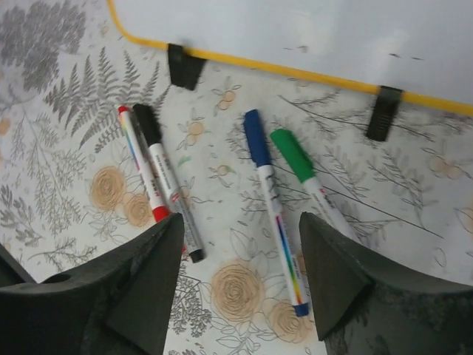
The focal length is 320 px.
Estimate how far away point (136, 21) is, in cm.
25.2
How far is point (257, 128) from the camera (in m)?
0.225
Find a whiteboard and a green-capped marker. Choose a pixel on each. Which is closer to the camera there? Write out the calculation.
Whiteboard: pixel (458, 51), depth ≈ 15.5 cm
Green-capped marker: pixel (287, 143), depth ≈ 21.5 cm
Comparison: 15.5 < 21.5
Closer: whiteboard
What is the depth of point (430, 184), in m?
0.189
